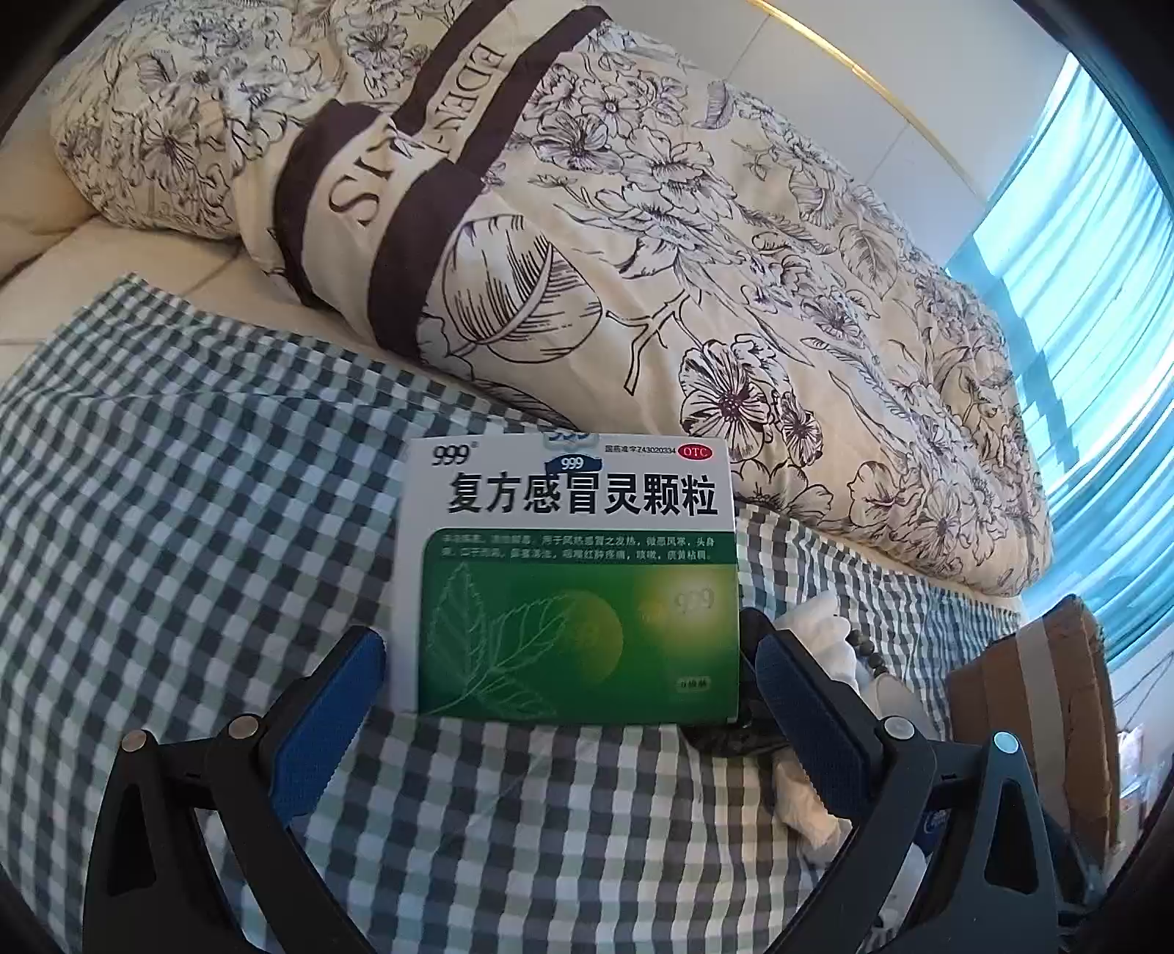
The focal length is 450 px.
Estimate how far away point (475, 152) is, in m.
0.311
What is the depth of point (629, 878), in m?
0.136
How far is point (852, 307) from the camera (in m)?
0.377
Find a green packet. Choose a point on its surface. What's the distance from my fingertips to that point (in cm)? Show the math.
Where the fingertips would meet: at (568, 621), depth ≈ 13.1 cm
Green packet: at (564, 581), depth ≈ 10.9 cm
Ahead = object depth - fingertip depth = 10.9 - 13.1 = -2.2 cm
Right of the fingertips ≈ -0.1 cm
Down from the fingertips ≈ -1.6 cm
Total distance = sqrt(ahead^2 + right^2 + down^2) = sqrt((-2.2)^2 + (-0.1)^2 + (-1.6)^2) = 2.7 cm
